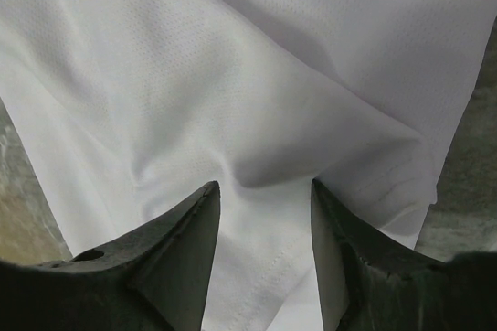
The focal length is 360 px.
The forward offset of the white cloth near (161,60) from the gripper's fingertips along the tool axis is 2.5 centimeters.
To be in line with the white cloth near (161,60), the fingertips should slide 3.7 centimeters left.
